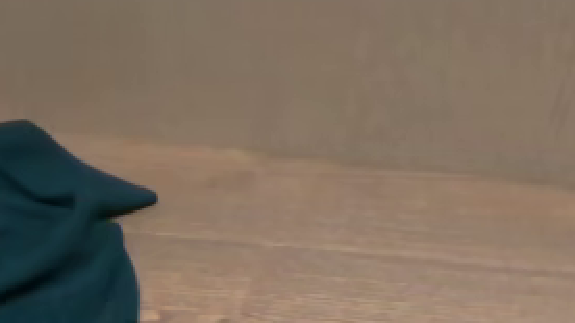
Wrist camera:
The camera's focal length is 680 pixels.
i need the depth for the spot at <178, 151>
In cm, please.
61.4
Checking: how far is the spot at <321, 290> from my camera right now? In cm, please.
42.8
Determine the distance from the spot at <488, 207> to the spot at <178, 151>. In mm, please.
274
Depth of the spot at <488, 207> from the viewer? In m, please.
0.560
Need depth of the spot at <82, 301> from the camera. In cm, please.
38.9
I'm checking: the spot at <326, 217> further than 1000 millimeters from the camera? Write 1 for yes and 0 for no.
0
